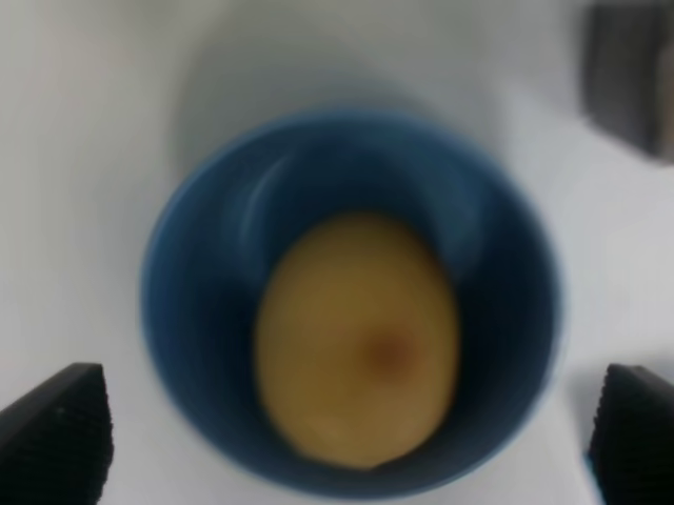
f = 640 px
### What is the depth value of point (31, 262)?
approximately 23.0cm

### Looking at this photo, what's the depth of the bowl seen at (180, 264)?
approximately 19.4cm

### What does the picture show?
A blurry view from above of a yellow, oval object with a reddish spot inside a dark blue bowl on a pale surface.

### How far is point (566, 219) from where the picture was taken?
approximately 20.8cm

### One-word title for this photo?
Bowl

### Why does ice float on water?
Ice floats because it is less dense than liquid water.

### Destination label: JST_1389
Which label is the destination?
The destination label is JST_1389.

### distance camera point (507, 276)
approximately 20.0cm

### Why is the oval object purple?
It isn't purple; it's yellow with a reddish spot.

